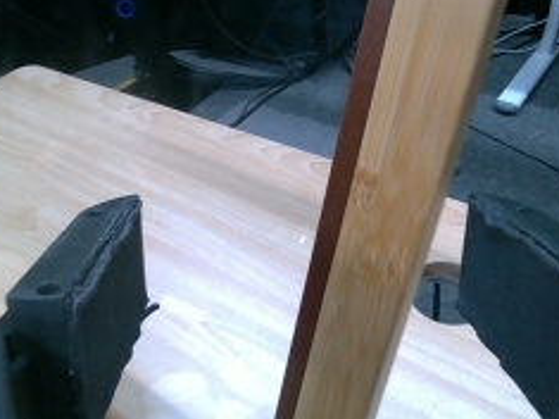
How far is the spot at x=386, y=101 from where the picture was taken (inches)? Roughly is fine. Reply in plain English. The spot at x=386, y=101 has a depth from the camera of 4 inches.
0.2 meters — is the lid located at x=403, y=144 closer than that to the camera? Yes.
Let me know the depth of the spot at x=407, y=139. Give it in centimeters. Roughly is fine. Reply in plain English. The distance between the lens and the spot at x=407, y=139 is 10 centimeters.
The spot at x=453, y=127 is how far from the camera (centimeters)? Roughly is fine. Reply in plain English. From the viewpoint of this photo, the spot at x=453, y=127 is 10 centimeters away.
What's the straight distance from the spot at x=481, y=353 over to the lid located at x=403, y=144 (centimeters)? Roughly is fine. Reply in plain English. Taking depth into account, the spot at x=481, y=353 and the lid located at x=403, y=144 are 24 centimeters apart.
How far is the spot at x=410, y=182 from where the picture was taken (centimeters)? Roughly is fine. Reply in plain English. Looking through the camera, the spot at x=410, y=182 is about 11 centimeters away.
